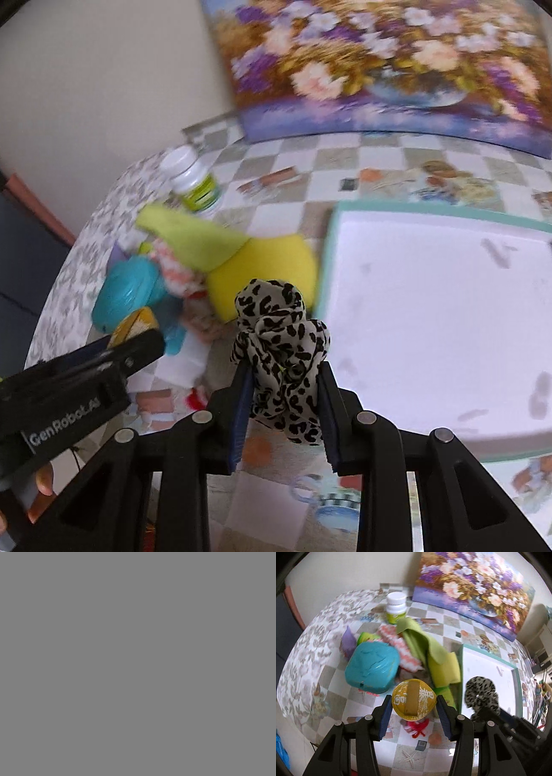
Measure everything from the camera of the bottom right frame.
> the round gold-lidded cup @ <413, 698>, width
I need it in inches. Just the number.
2.0
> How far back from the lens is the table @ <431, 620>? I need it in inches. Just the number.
13.3
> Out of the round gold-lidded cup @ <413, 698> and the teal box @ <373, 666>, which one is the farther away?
teal box
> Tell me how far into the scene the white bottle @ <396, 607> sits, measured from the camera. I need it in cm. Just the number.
23.5
